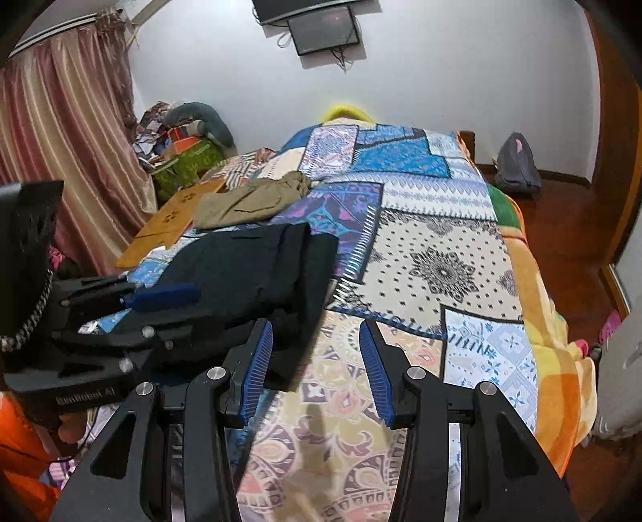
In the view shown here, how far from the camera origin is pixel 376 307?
0.247 metres

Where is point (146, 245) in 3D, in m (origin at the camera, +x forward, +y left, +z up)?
(0.767, 0.610, 0.080)

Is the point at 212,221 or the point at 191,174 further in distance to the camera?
the point at 191,174

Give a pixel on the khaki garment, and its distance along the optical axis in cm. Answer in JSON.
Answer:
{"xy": [253, 199], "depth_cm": 60.0}

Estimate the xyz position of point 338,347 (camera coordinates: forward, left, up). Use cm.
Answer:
(20.6, -2.3, -7.0)

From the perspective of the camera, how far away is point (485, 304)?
26.2 centimetres

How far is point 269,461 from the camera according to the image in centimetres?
13.2

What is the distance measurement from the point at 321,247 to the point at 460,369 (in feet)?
0.683

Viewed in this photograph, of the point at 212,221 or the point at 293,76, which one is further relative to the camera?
the point at 293,76

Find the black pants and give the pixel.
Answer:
(257, 265)

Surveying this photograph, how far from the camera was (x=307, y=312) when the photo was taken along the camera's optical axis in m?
0.227

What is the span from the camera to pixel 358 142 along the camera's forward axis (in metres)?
0.727

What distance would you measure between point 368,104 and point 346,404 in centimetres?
169.0

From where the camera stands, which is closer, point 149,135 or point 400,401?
point 400,401

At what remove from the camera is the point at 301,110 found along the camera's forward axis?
4.831 feet

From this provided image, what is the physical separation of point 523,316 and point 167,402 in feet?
1.192

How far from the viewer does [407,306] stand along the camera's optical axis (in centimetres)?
25.0

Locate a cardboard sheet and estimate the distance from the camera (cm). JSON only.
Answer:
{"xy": [169, 225], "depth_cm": 82.1}

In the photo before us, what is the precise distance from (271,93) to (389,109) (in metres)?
0.815

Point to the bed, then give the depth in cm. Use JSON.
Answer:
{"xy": [462, 249], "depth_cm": 33.8}

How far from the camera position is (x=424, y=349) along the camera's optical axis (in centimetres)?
20.7
